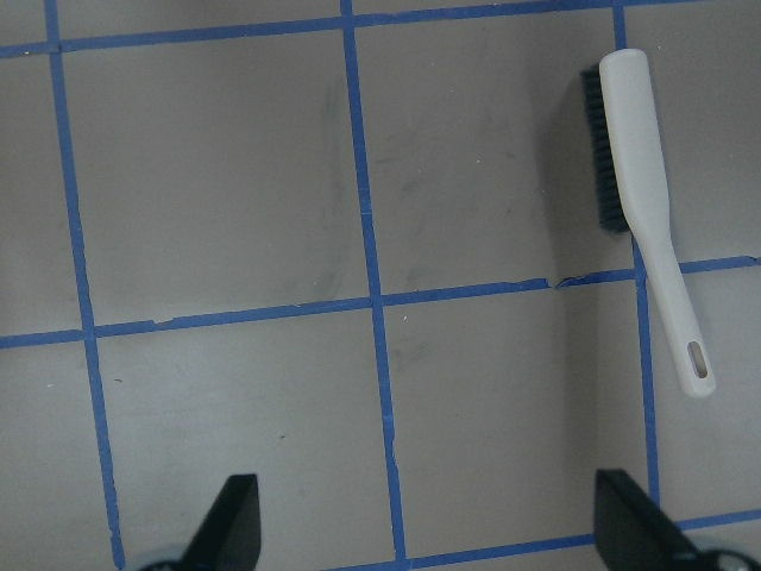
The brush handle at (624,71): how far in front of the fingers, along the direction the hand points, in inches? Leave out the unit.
11

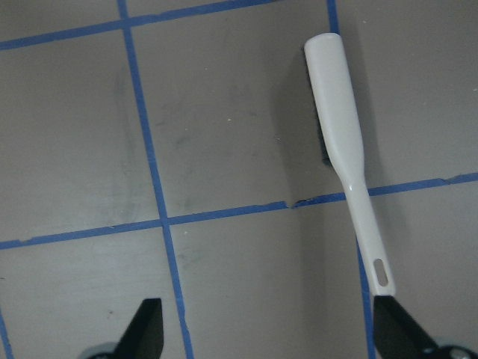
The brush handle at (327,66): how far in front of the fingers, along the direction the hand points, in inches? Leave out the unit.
8

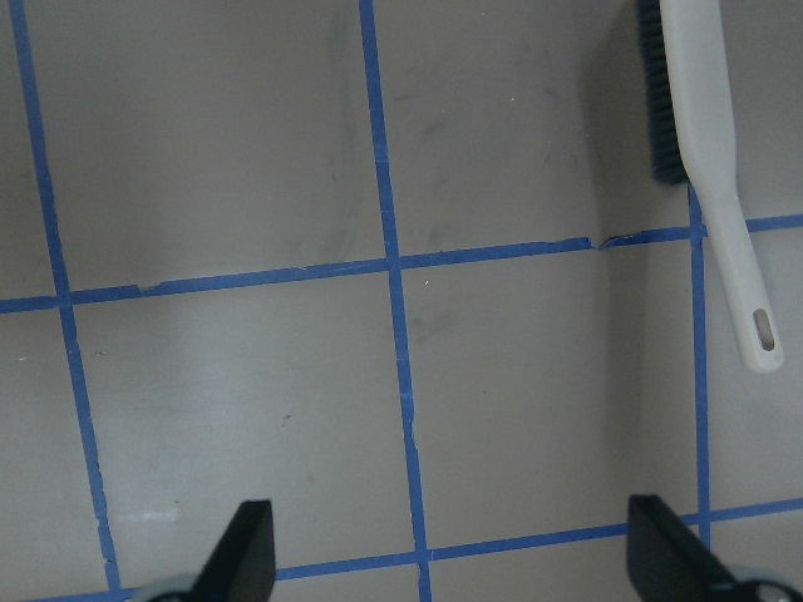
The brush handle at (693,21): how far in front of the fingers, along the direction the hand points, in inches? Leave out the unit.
10

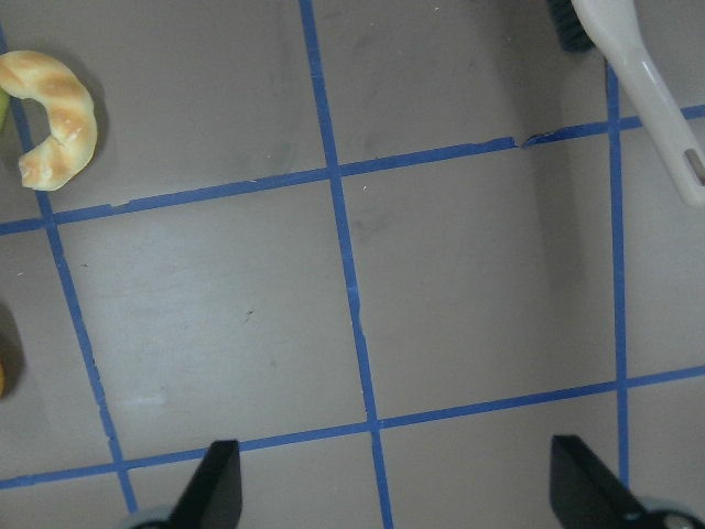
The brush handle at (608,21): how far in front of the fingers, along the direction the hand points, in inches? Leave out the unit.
9

